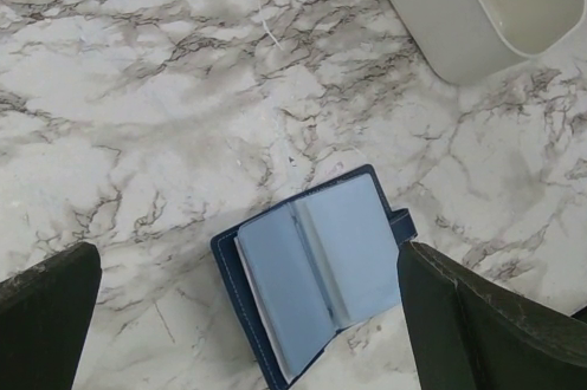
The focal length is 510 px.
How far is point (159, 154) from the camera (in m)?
0.336
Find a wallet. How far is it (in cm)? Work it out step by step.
Pixel: (307, 257)
Endpoints: (287, 198), (351, 325)
Size in pixels = sqrt((351 - 287)^2 + (325 - 198)^2) = 142 px
True size ≈ 9.8 cm
Depth = focal length * true size / size in pixels = 510 * 9.8 / 142 = 35.2 cm
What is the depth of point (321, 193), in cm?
35.8
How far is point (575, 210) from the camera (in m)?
0.465
